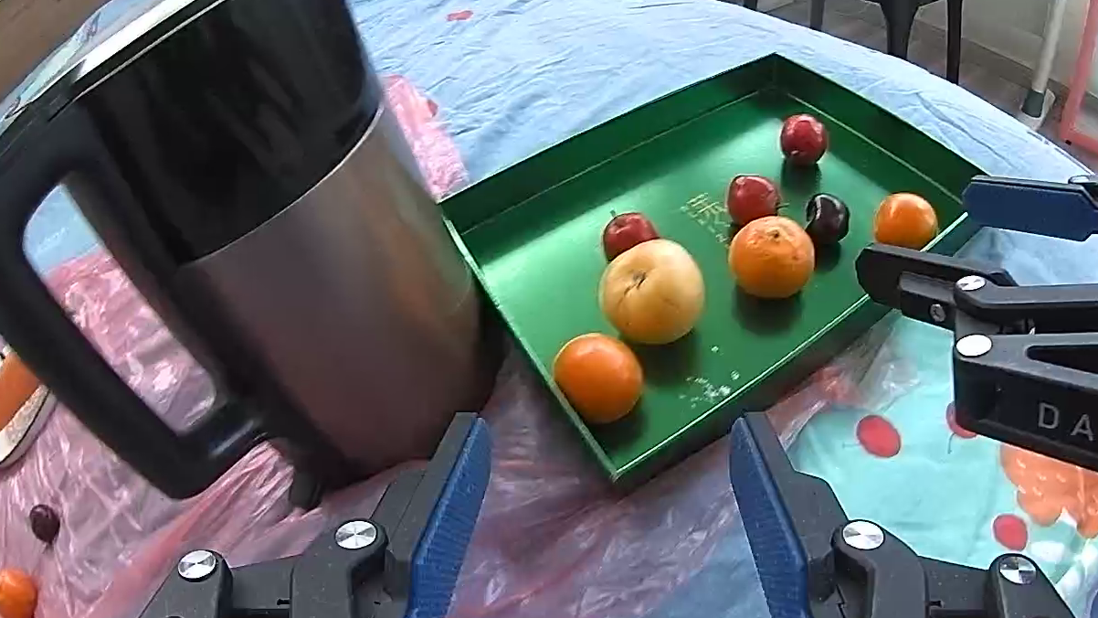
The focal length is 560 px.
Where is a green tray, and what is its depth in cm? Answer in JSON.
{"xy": [676, 450], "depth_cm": 22.6}
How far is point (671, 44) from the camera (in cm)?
52.2
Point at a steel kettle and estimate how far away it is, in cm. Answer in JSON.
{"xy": [255, 250], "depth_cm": 16.2}
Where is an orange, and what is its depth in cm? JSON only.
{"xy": [599, 376], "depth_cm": 24.3}
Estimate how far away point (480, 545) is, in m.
0.223
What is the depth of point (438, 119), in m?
0.481
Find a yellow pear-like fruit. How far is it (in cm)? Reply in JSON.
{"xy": [651, 289], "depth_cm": 26.1}
